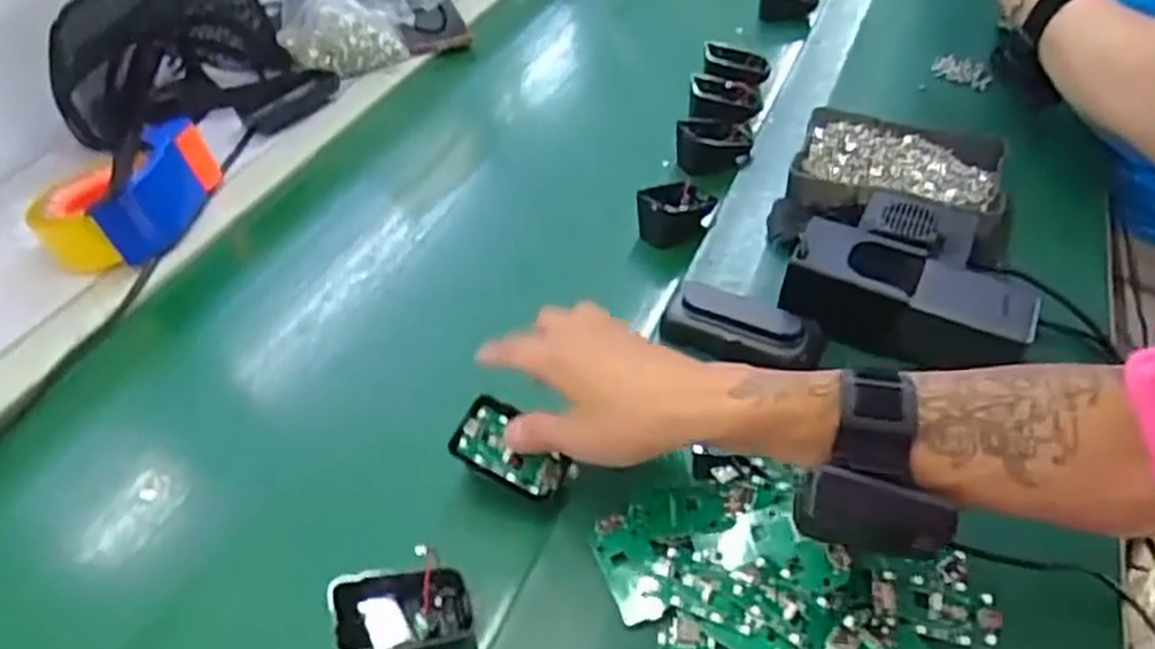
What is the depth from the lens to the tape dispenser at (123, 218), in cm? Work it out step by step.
Opposite edges: (51, 255), (214, 154)
Real size across the line of sight ≈ 16.4 cm
Apparent size = √((214 − 51)² + (255 − 154)²) = 192 px
Focal length ≈ 820 px
Distance = focal length × real size ÷ apparent size = 820 × 16.4 ÷ 192 = 70.0 cm
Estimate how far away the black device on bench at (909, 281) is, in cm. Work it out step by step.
Opposite edges: (794, 247), (1039, 315)
Real size across the line of sight ≈ 17.7 cm
Apparent size = √((1039 − 794)² + (315 − 247)²) = 254 px
Distance = focal length × real size ÷ apparent size = 820 × 17.7 ÷ 254 = 57.1 cm
